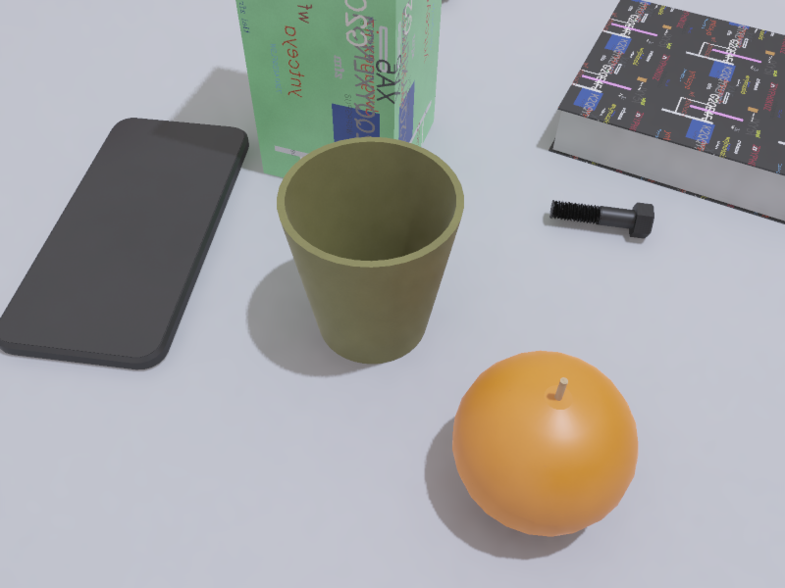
Which is the more distant of the bolt at (608, 216) and the spot at (121, 360)? Answer: bolt at (608, 216)
Relative to the camera, is the spot at (440, 457) nearer than the phone at (127, 247)? Yes or no? Answer: Yes
Would you say the spot at (206, 48) or the cup at (371, 222) is farther from the camera? Answer: spot at (206, 48)
Is it more than 19 cm from the camera to the spot at (349, 50)? Yes or no? Answer: Yes
distance from the phone at (127, 247) to the cup at (371, 222)? Give it in centimeters. Just the number. Answer: 12.1
At what distance from the camera does the spot at (107, 248) appear? Give it in centimeters. Just the number. Answer: 35.5
Quick one: depth of the spot at (91, 243)? Give it in centimeters. Just the number. Answer: 35.7
